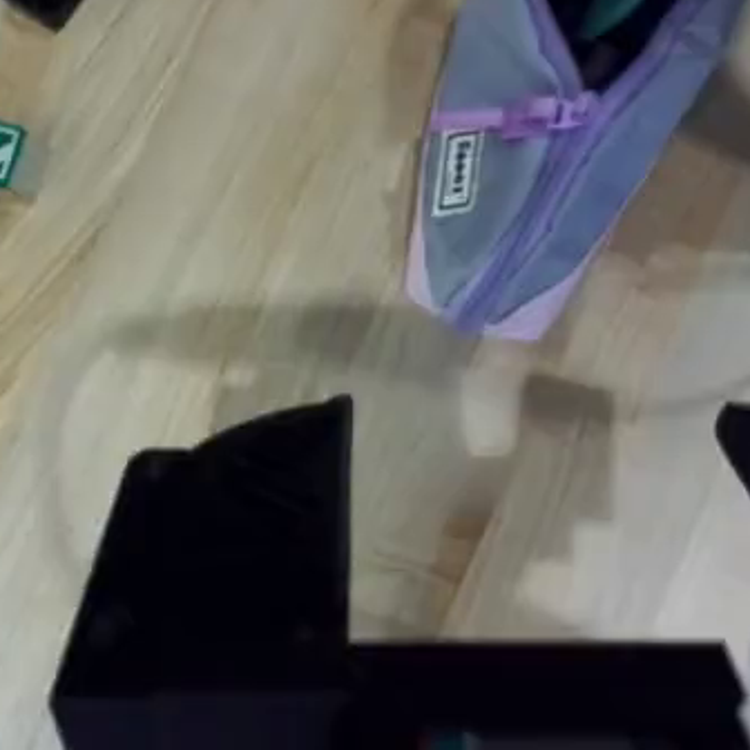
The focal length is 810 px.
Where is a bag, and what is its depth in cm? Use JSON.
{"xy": [550, 128], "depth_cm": 31.1}
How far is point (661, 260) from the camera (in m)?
0.398
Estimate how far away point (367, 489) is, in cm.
38.6
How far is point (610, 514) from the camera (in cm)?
38.9
